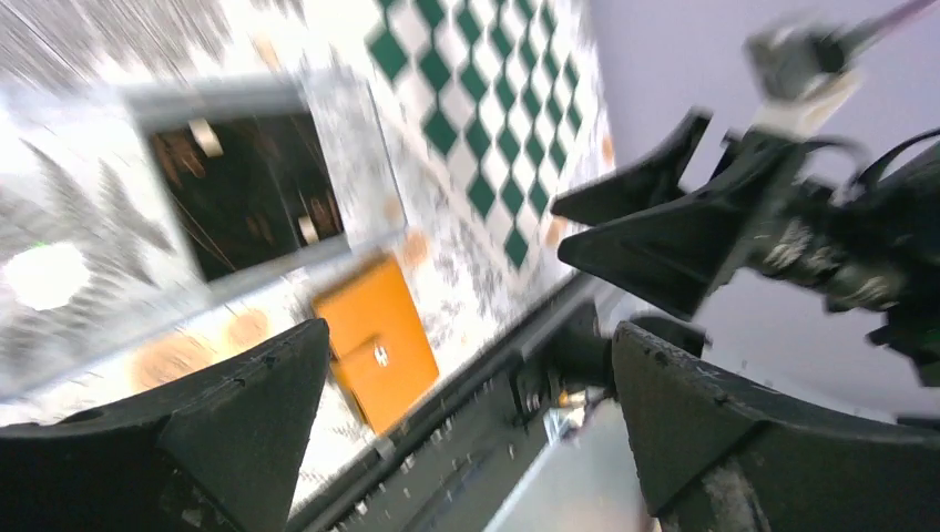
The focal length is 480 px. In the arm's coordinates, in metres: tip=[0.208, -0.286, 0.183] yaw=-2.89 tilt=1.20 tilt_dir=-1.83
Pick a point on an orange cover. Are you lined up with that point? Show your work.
Orange cover: at (382, 365)
Going straight down, the gripper lands at: (216, 318)
Error right in the image ≈ 0.106 m
Error up in the image ≈ -0.033 m
Image right, in the arm's axes = (cos(yaw), sin(yaw)) = (cos(-2.89), sin(-2.89)) = (-0.969, -0.249)
Image up, in the arm's axes = (-sin(yaw), cos(yaw)) = (0.249, -0.969)
Move = error right * image right + error up * image up = 0.106 * (-0.969, -0.249) + (-0.033) * (0.249, -0.969) = (-0.111, 0.006) m
Target = tip + move = (0.208, -0.286) + (-0.111, 0.006) = (0.097, -0.280) m
Length of the move = sqrt((-0.111)^2 + 0.006^2) = 0.111 m
Lined up (within 0.02 m)? 0.111 >= 0.02, so no
